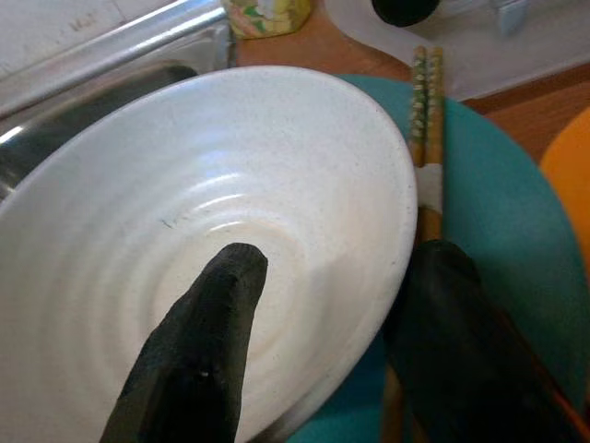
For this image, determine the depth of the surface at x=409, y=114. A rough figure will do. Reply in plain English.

Its depth is about 170 mm.

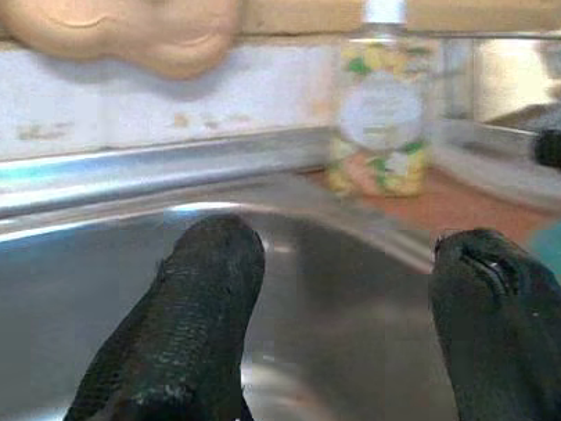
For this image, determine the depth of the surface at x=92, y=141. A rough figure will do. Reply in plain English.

Its depth is about 438 mm.

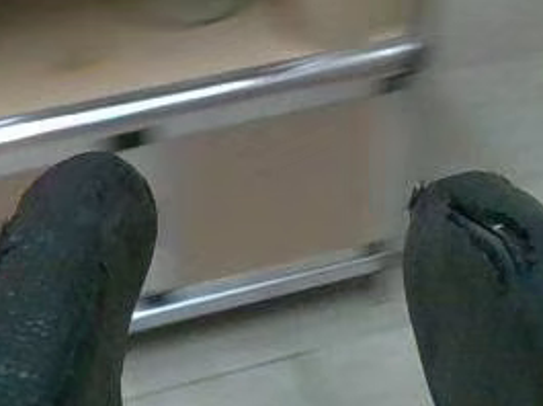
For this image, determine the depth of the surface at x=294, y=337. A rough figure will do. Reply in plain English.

Its depth is about 1021 mm.

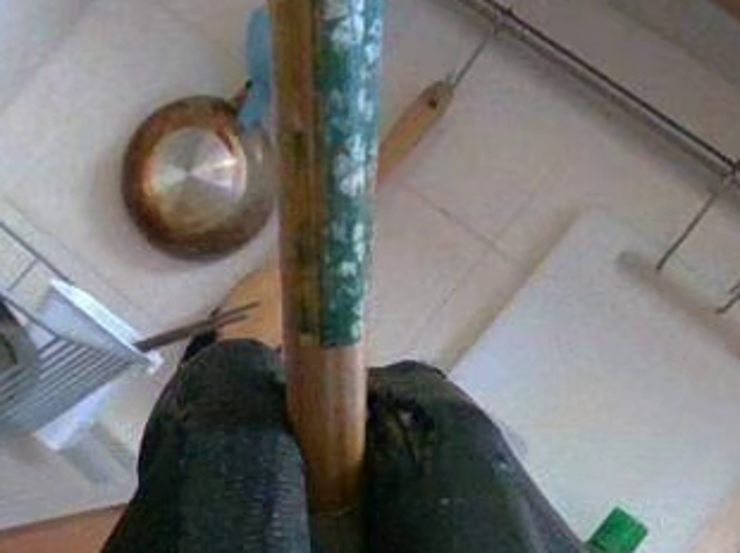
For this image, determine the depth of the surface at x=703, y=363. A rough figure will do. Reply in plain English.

Its depth is about 840 mm.

